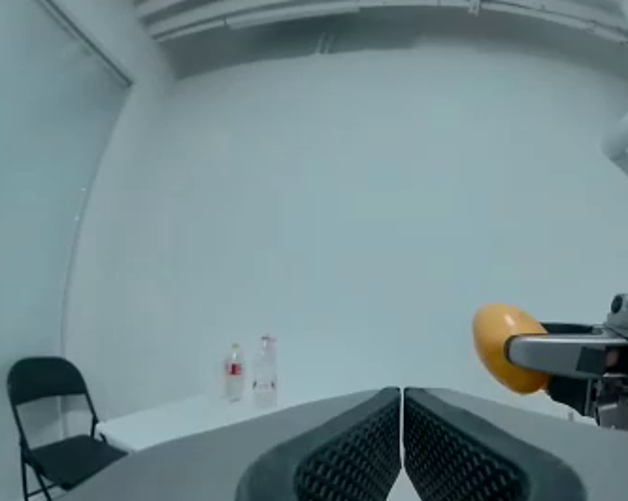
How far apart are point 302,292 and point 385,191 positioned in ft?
2.00

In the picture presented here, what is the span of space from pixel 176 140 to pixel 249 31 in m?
1.06

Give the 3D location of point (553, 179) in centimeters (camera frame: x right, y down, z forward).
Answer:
(114.5, -36.3, 104.1)

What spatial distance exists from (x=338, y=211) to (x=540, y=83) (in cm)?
143.7

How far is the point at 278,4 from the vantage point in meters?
1.47

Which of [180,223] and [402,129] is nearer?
[402,129]

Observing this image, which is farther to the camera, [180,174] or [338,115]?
[180,174]

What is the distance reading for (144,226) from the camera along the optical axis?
1.73 m

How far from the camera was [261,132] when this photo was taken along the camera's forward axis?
1.63 meters

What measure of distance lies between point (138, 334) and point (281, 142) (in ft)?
4.34

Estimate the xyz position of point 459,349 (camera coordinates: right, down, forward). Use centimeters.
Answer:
(58.1, 42.1, 102.9)

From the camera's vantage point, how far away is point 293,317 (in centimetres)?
128.5

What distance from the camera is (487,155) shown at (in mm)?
1179

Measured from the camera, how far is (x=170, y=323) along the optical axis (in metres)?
1.49

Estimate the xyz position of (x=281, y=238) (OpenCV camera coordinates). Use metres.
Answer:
(-0.154, -0.058, 1.401)

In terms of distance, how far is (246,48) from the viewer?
6.349ft

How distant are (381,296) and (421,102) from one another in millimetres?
1070

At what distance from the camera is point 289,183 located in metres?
1.47

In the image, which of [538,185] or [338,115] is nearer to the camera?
[538,185]

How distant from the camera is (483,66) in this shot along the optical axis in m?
1.31

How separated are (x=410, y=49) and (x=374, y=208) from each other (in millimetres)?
1124
